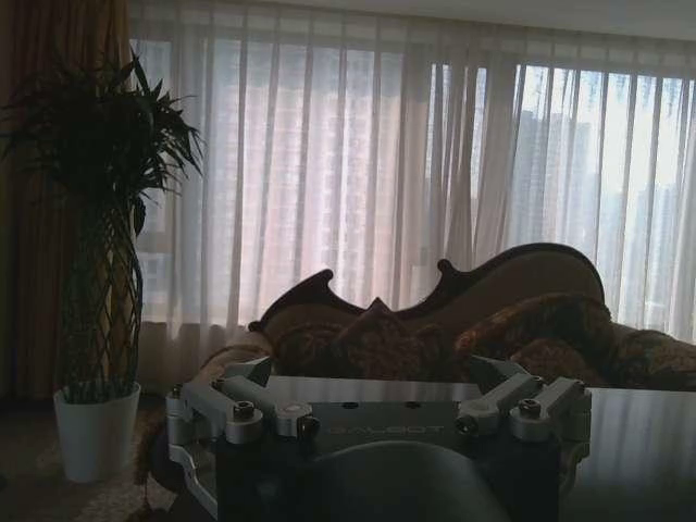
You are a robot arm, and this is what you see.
What is the depth separation between the table at pixel x=642, y=436 and the surface at x=274, y=107, the farther of the two?
A: 0.9 meters B: 1.9 meters C: 1.3 meters
-> B
I'd like the distance from the camera to the surface at x=406, y=266.
A: 4.7 meters B: 2.6 meters
-> B
Please identify which of the surface at x=486, y=216 and the surface at x=94, y=186 is nearest the camera.
A: the surface at x=94, y=186 B: the surface at x=486, y=216
-> A
From this vantage point, how far off is the surface at x=157, y=497?
A: 1.0 meters B: 0.6 meters C: 1.5 meters D: 0.4 meters
-> C
Could you estimate how far the surface at x=287, y=199 is from the camera?
A: 2.6 meters B: 0.6 meters C: 1.5 meters D: 0.9 meters
-> A
From the camera's point of view, is the surface at x=522, y=26 more than 1 meter away?
A: Yes B: No
-> A
